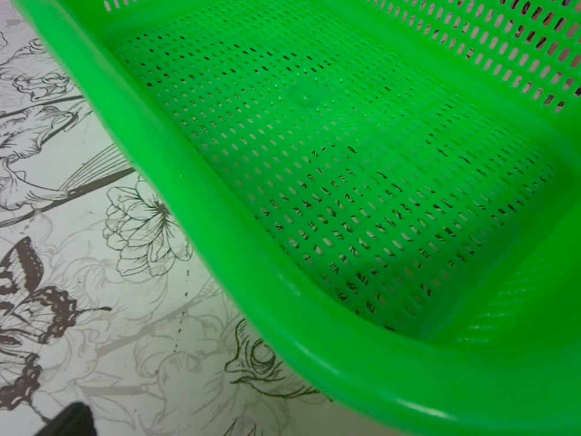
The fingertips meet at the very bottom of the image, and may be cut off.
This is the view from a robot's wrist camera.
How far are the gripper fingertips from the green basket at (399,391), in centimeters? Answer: 4.0
